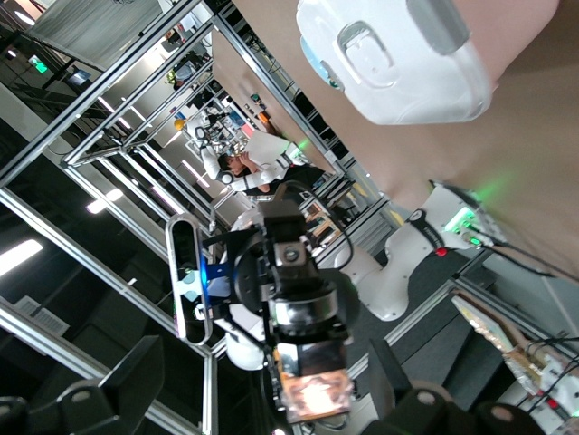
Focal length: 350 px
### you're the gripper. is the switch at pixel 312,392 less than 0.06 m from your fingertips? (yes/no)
No

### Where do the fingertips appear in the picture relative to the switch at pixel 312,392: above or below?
Above

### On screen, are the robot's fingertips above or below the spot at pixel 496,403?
Above

